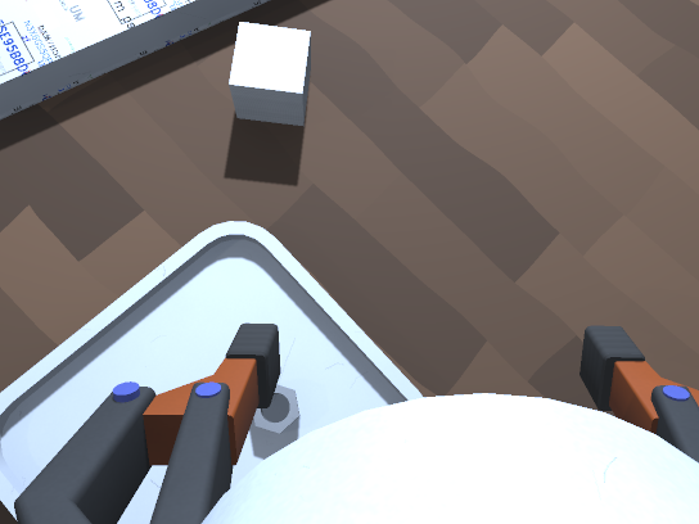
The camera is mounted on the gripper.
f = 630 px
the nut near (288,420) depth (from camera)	23.2 cm
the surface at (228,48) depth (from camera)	28.0 cm
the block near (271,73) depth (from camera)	24.7 cm
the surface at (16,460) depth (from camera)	23.2 cm
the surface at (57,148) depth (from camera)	26.4 cm
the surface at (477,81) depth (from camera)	28.4 cm
